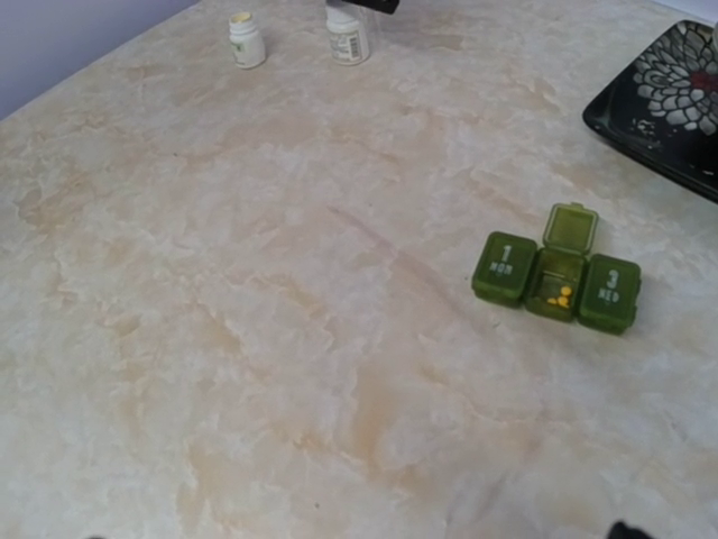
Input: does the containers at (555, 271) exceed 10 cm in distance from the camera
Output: Yes
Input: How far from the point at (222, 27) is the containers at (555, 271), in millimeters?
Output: 469 mm
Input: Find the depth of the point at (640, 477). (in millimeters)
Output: 249 mm
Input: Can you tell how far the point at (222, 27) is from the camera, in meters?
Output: 0.599 m
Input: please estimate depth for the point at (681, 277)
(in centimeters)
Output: 31.2 cm
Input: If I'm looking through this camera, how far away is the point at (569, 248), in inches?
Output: 12.5 in
